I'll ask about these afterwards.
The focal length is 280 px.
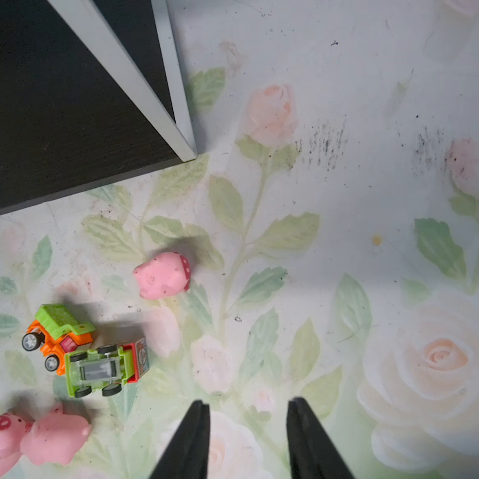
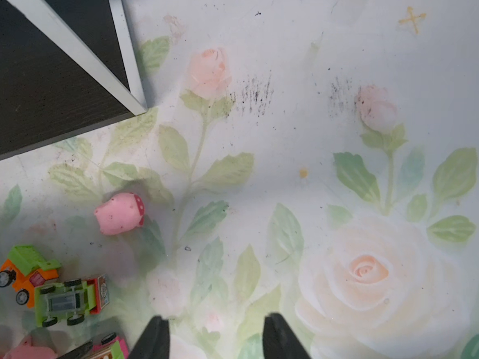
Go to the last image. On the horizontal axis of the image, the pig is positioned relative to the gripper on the left.
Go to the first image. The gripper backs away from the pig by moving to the right.
